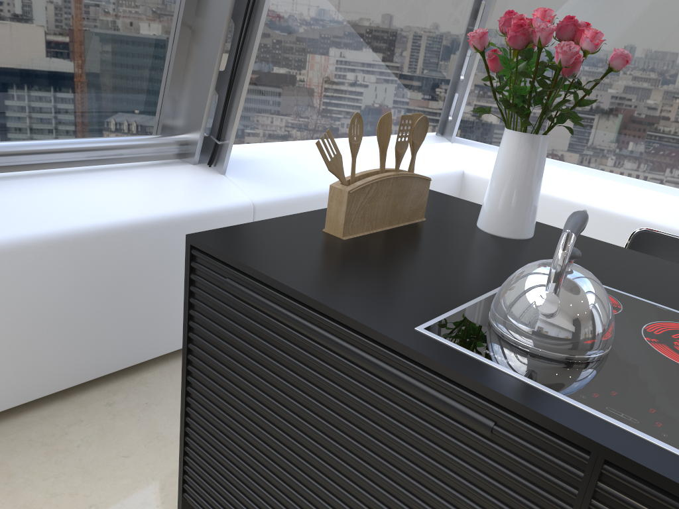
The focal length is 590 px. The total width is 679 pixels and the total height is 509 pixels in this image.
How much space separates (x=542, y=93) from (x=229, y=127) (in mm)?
1373

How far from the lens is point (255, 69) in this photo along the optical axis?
8.98ft

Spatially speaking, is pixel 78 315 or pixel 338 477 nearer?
pixel 338 477

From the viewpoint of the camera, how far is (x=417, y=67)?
3.62 m

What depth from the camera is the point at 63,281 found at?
193 centimetres

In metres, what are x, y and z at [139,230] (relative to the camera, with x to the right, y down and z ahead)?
(-0.71, -0.08, 2.08)

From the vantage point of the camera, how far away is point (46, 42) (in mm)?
2022

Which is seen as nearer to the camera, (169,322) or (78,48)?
(78,48)

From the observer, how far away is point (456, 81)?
158 inches

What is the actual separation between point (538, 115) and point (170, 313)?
8.73ft

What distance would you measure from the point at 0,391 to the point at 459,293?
60.5 inches

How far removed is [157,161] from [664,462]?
2216 mm

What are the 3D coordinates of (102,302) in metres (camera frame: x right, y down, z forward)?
(-0.83, 0.17, 2.06)

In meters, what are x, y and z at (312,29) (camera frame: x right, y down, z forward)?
(-0.13, -1.09, 2.84)

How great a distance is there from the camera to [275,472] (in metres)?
1.31

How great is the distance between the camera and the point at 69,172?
85.7 inches

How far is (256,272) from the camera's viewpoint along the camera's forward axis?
1.20 meters

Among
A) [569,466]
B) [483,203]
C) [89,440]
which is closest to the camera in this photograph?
[569,466]

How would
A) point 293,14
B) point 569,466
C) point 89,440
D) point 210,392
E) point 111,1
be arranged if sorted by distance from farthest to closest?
1. point 293,14
2. point 111,1
3. point 89,440
4. point 210,392
5. point 569,466

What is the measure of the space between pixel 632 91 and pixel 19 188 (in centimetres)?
310

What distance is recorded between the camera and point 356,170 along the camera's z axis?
309 centimetres

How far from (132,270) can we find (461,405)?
1514 mm
